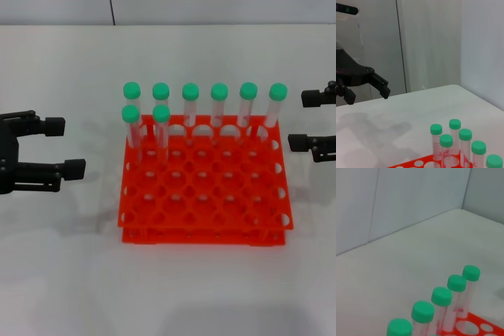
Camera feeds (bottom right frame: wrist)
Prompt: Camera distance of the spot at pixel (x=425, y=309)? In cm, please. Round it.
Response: ~35 cm

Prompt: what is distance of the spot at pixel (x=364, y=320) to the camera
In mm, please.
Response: ~505 mm

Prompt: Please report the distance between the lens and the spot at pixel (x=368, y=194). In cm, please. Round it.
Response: ~65 cm

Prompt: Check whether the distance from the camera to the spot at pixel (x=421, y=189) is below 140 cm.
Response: yes

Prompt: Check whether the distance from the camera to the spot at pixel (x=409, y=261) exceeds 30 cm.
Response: yes

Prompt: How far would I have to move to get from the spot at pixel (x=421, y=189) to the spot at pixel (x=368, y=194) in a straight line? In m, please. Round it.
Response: ~0.17 m

